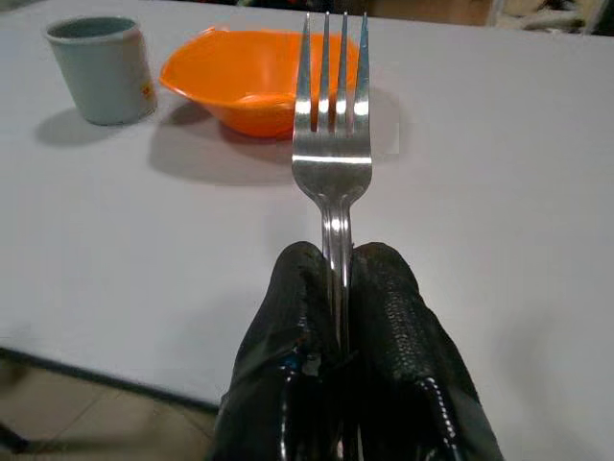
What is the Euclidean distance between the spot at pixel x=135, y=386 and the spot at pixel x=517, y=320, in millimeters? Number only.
193

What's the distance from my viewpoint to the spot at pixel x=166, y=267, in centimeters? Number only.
23.3

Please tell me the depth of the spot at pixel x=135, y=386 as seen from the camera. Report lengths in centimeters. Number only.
18.2

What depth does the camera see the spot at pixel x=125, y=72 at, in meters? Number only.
0.341

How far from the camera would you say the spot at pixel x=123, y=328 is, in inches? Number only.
8.0

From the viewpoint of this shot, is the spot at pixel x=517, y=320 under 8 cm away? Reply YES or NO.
NO

